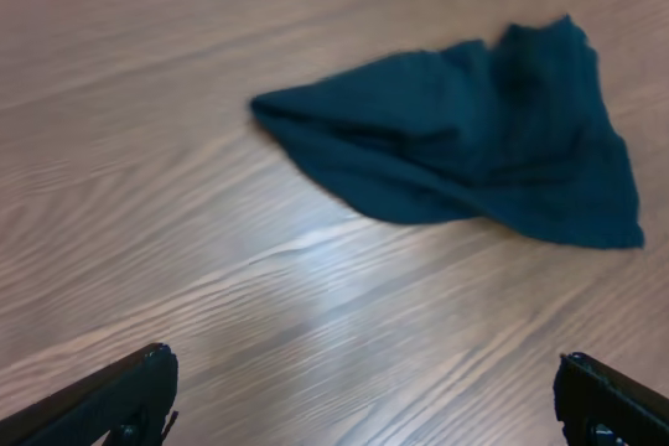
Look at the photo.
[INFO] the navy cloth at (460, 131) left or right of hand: right
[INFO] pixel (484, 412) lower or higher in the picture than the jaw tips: lower
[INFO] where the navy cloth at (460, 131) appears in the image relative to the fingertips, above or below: above
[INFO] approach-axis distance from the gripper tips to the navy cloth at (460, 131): 13 inches
